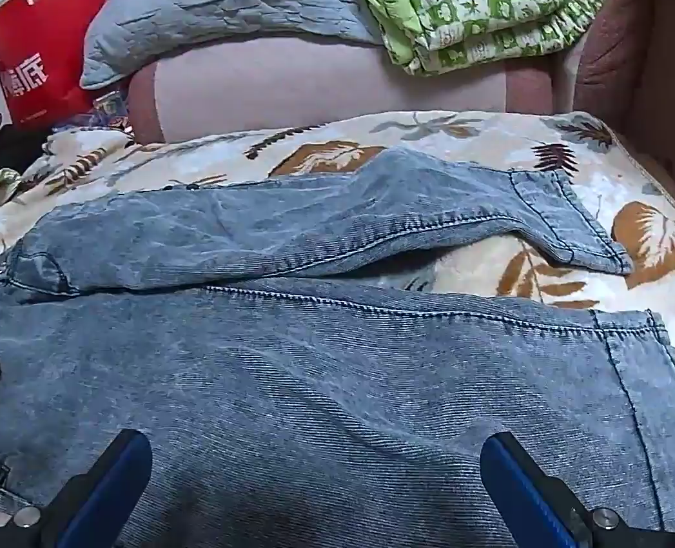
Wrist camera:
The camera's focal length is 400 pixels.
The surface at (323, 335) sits 0.233 m from the camera.
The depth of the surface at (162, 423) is 0.186 m.
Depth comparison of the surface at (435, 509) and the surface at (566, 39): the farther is the surface at (566, 39).
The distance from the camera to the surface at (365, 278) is 0.271 m.
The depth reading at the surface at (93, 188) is 0.508 m.
